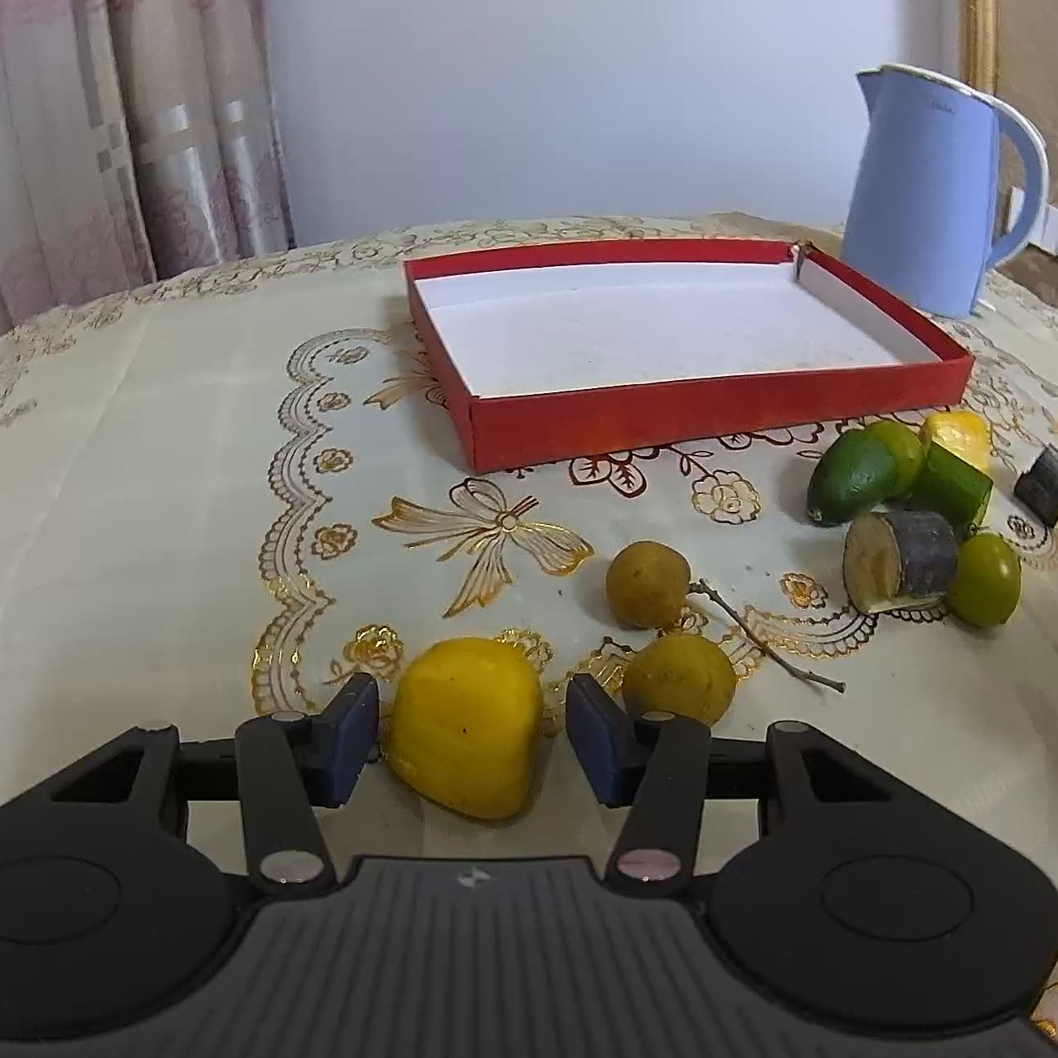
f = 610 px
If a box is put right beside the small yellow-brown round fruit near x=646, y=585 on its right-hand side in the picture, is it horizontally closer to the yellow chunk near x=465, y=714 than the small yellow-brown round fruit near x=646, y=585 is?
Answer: no
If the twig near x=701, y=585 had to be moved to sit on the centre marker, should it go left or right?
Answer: left
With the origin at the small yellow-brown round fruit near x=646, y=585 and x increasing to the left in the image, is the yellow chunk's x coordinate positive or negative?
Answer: positive
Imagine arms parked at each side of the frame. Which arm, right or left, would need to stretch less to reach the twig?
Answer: right
